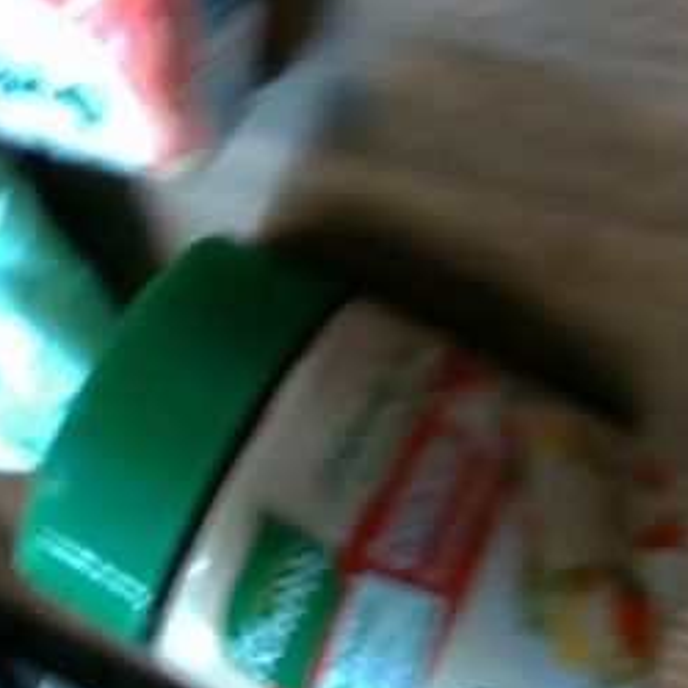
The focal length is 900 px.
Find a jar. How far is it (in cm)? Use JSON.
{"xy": [374, 537], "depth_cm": 11.4}
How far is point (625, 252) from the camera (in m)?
0.130
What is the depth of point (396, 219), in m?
0.146
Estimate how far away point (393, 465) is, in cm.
11.8
